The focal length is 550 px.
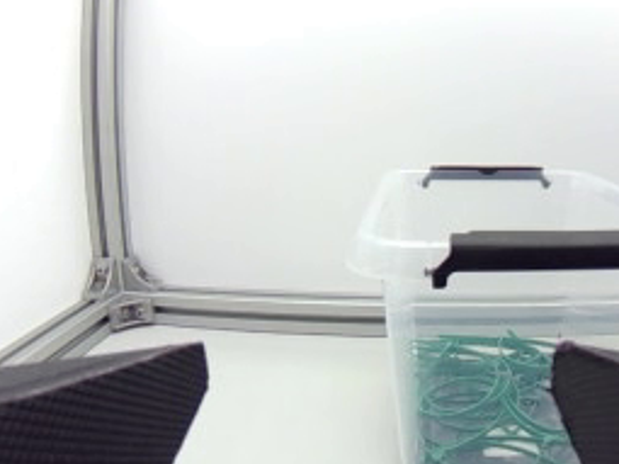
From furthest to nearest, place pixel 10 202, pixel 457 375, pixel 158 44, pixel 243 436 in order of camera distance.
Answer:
pixel 158 44 → pixel 10 202 → pixel 243 436 → pixel 457 375

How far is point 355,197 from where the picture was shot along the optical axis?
62.4 centimetres

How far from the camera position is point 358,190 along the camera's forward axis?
2.040 feet

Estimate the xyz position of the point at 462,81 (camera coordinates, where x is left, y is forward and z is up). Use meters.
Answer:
(-0.166, 0.572, 0.166)

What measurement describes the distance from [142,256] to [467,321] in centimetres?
53.8

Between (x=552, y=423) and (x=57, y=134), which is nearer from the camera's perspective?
(x=552, y=423)

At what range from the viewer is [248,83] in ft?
2.03

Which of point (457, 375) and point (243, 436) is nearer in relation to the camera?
point (457, 375)

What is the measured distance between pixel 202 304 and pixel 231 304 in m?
0.04

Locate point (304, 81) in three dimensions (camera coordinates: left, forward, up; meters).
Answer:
(0.007, 0.606, 0.169)

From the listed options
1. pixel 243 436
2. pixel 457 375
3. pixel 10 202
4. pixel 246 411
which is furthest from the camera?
pixel 10 202

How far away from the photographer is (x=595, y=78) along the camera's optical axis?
1.773ft

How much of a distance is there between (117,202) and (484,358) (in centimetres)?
52.1

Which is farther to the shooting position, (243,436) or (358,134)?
(358,134)

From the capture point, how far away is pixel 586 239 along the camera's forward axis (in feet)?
0.70

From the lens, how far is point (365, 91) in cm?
59.5

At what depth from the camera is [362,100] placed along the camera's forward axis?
598mm

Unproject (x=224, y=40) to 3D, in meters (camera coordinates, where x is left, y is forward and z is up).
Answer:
(0.103, 0.614, 0.222)

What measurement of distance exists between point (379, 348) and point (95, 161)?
15.72 inches

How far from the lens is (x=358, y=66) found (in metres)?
0.59

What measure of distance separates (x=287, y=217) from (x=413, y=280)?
0.43 metres

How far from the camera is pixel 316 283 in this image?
65.5 centimetres

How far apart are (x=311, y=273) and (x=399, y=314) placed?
0.41 metres
